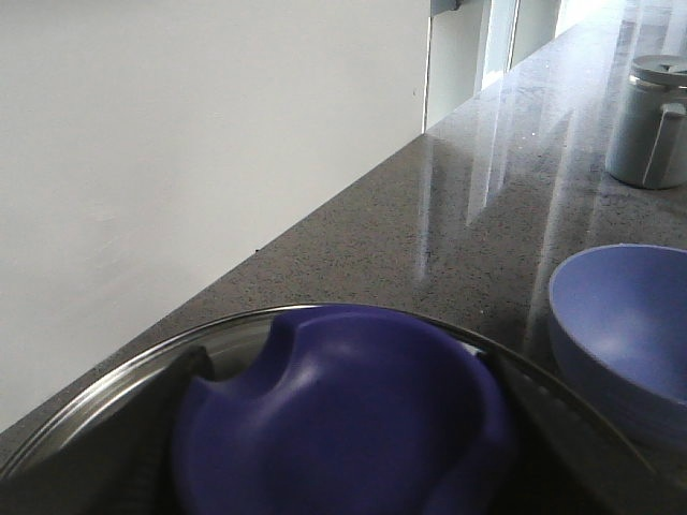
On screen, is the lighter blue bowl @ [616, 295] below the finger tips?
no
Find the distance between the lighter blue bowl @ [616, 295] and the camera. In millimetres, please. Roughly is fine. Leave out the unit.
386
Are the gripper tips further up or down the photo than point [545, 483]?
up
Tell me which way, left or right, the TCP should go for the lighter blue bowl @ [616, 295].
right
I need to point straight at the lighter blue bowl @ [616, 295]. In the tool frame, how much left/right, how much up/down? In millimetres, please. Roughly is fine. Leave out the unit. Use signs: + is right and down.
(201, 104)
